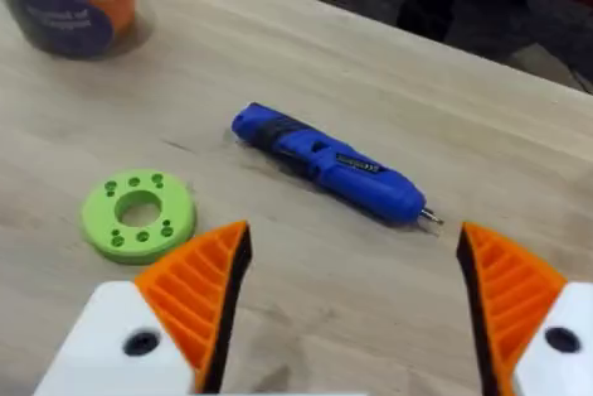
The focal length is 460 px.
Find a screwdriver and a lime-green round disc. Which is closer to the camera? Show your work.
Screwdriver: at (320, 158), depth ≈ 44.1 cm
Lime-green round disc: at (130, 245), depth ≈ 39.5 cm
Depths: 39.5 < 44.1
Answer: lime-green round disc
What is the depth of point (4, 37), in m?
0.443
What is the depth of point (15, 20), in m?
0.431
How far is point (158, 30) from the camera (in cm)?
48.8
